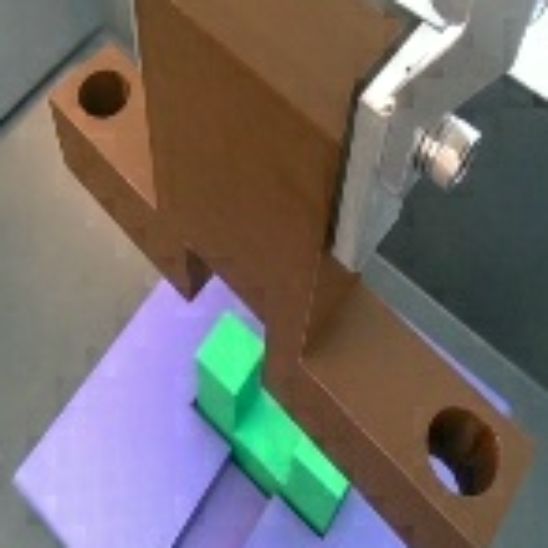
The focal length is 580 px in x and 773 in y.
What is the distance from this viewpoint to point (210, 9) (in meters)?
0.123

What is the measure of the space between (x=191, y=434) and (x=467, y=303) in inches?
9.32

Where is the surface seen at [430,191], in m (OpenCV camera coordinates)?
(0.118, -0.047, 0.450)

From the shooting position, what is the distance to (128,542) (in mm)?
341

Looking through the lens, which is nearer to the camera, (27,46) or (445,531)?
(445,531)

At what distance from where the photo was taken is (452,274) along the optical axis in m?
0.470

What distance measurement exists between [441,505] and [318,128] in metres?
0.086

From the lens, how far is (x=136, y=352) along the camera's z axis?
390 millimetres

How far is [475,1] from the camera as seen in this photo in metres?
0.093

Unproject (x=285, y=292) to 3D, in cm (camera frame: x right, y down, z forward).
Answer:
(0.3, 0.4, 15.4)

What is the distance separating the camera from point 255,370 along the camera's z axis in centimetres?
34.0

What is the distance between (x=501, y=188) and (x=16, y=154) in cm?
40.4

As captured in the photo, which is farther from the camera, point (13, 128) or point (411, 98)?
point (13, 128)

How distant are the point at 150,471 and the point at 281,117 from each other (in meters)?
0.279

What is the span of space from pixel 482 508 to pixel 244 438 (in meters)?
0.222

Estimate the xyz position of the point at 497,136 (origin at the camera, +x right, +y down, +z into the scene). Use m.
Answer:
(0.151, -0.070, 0.405)

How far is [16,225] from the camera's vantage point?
48.1cm

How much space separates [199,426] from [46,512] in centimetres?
10.0

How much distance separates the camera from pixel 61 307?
0.455 meters

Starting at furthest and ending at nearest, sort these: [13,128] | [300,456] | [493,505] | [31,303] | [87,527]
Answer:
[13,128]
[31,303]
[87,527]
[300,456]
[493,505]

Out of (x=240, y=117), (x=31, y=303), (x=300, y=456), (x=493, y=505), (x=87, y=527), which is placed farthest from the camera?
(x=31, y=303)

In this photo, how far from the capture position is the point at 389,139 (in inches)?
4.17
